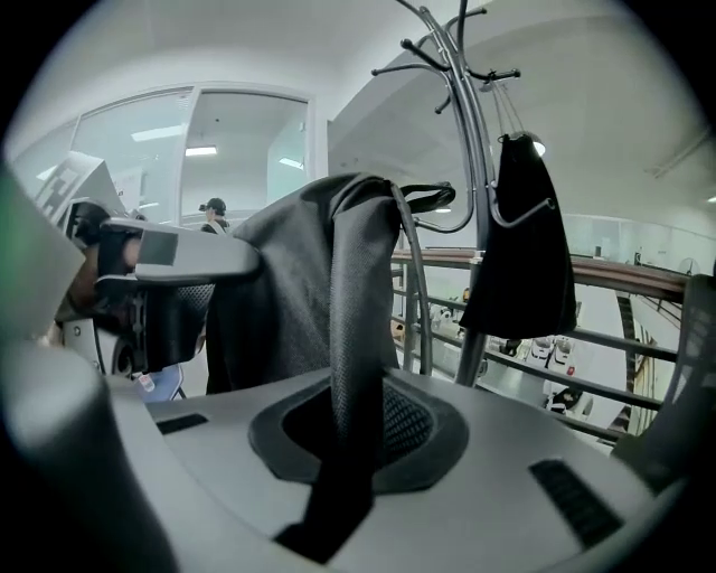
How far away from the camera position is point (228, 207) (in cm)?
255.2

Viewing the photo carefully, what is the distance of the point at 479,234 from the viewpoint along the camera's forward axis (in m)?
0.248

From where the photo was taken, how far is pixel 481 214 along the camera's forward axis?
236 millimetres

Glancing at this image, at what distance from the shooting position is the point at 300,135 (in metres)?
1.075

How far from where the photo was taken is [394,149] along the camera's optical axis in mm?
2908

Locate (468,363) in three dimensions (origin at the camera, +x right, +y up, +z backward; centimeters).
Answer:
(20.8, -15.5, -28.6)

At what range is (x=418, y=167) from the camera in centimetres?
341.4

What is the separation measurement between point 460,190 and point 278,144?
4.436 m

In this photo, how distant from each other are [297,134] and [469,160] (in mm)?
1570

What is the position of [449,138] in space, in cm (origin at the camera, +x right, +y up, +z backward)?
(163.2, 278.6, -238.9)

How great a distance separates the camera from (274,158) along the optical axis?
4.744ft

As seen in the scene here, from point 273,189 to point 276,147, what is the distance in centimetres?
47.2

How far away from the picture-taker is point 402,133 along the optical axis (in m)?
2.449

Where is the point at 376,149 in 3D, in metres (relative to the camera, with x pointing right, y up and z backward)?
(0.278, 2.814, -2.944)

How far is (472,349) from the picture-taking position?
0.277 meters

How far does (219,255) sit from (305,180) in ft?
4.353

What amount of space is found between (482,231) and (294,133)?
171.4cm

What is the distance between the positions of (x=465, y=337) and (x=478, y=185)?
0.888ft
